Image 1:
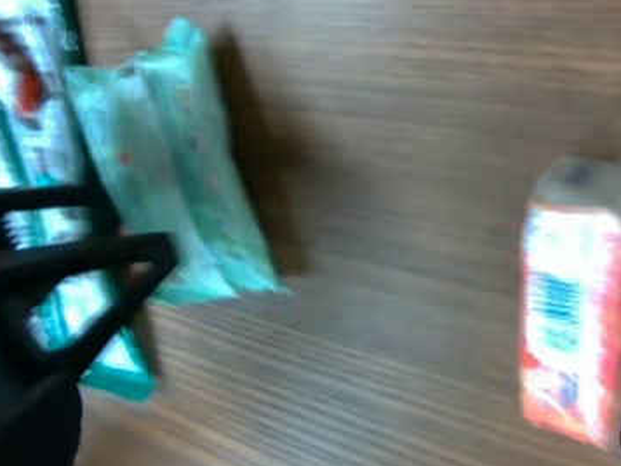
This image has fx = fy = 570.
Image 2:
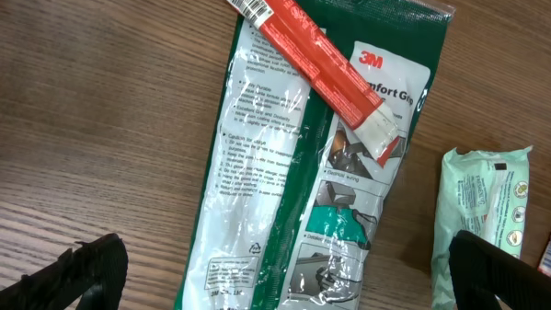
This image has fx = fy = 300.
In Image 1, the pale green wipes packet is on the left.
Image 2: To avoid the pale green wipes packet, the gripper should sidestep left.
